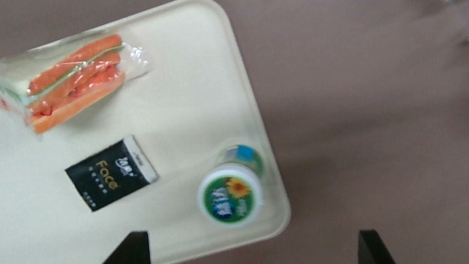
Operator: Current distance from fingertips to the tray seen at (35, 241) (centimetres)? Digits only.
Robot: 38.7
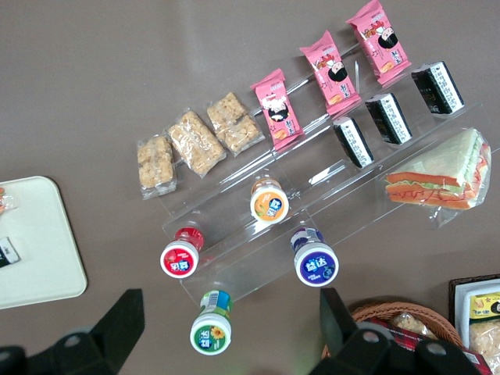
Operator: Current distance from fingertips to the sandwich seen at (437, 180) (centimetres)? Digits only.
Robot: 31.4
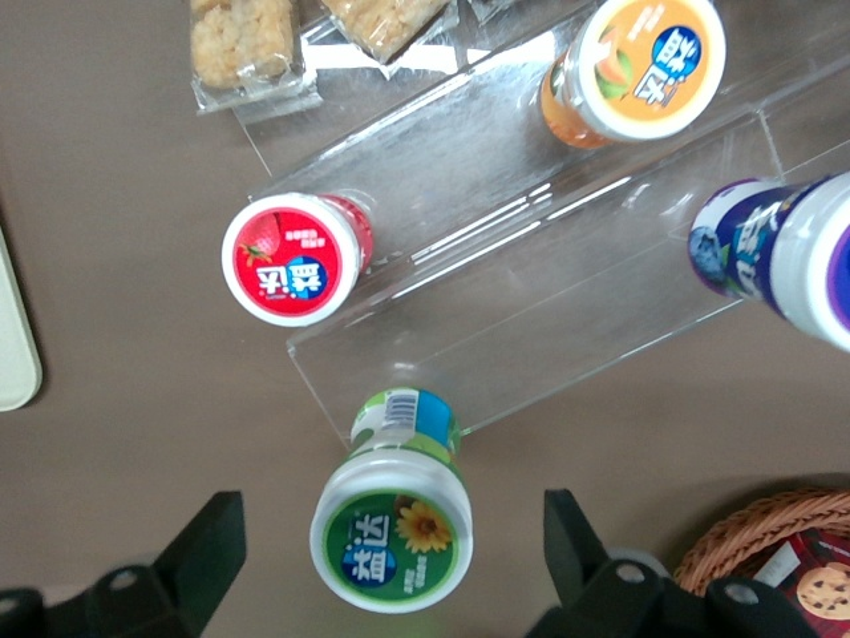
Operator: Current distance from fingertips to the cream tray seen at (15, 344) (centimetres)? Digits only.
Robot: 40.0
